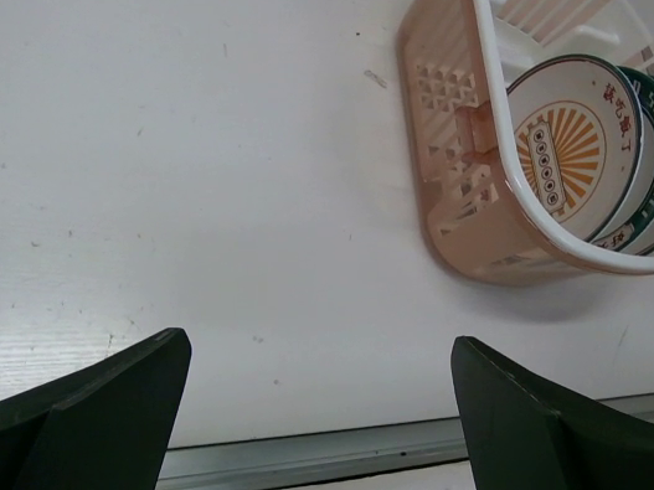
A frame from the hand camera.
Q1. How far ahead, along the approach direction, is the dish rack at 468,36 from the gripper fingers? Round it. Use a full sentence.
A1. To be level with the dish rack at 468,36, the gripper must still advance 14 inches.

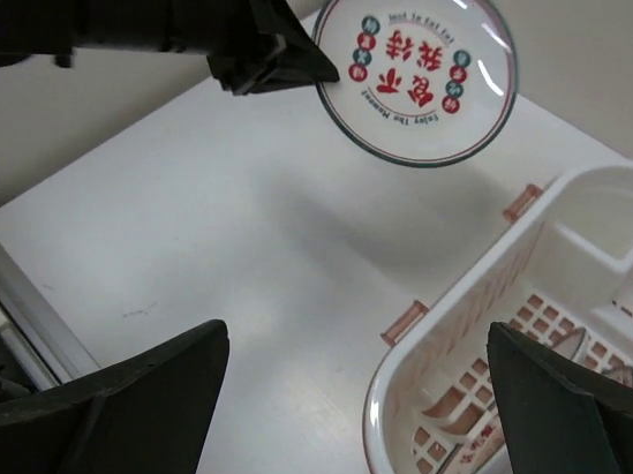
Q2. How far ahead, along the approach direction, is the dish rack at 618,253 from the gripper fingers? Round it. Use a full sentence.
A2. To be level with the dish rack at 618,253, the gripper must still advance 10 inches.

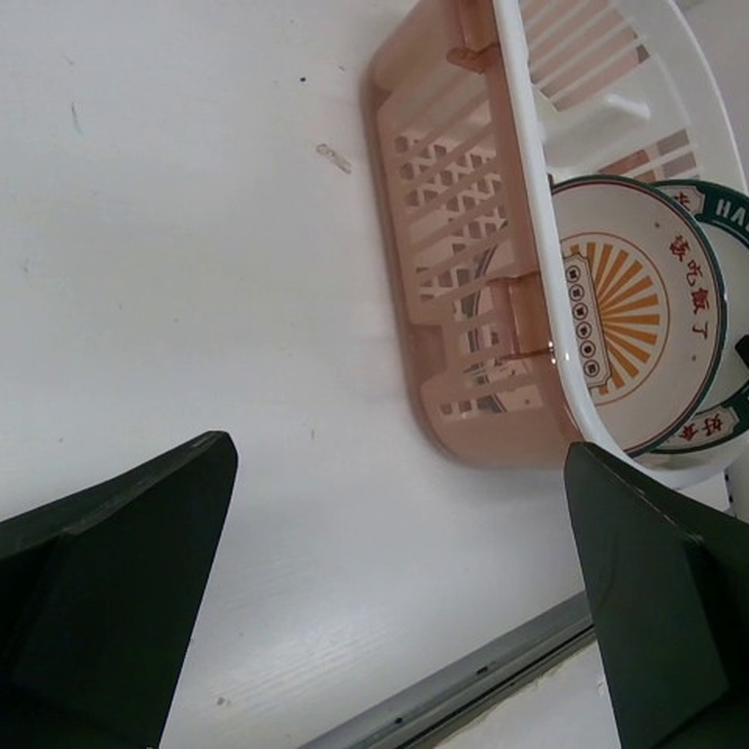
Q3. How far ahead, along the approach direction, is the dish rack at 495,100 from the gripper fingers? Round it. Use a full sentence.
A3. To be level with the dish rack at 495,100, the gripper must still advance 10 inches.

